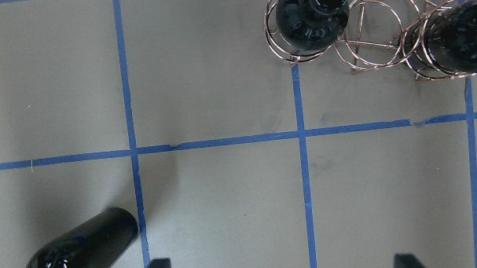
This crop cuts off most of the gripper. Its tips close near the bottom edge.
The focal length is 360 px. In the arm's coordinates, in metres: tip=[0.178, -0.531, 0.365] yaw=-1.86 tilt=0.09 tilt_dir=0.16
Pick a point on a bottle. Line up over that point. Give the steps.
Bottle: at (301, 23)
Spot straight below the gripper: (273, 168)
Offset right in the image ≈ 0.026 m
Offset up in the image ≈ 0.155 m
Image right, in the arm's axes = (cos(yaw), sin(yaw)) = (cos(-1.86), sin(-1.86)) = (-0.285, -0.958)
Image up, in the arm's axes = (-sin(yaw), cos(yaw)) = (0.958, -0.285)
Move = offset right * image right + offset up * image up = 0.026 * (-0.285, -0.958) + 0.155 * (0.958, -0.285) = (0.141, -0.069) m
New position = tip + move = (0.178, -0.531) + (0.141, -0.069) = (0.319, -0.600) m
Distance to move = sqrt(0.141^2 + (-0.069)^2) = 0.157 m
Lined up before moving (within 0.02 m)? 0.157 >= 0.02, so no
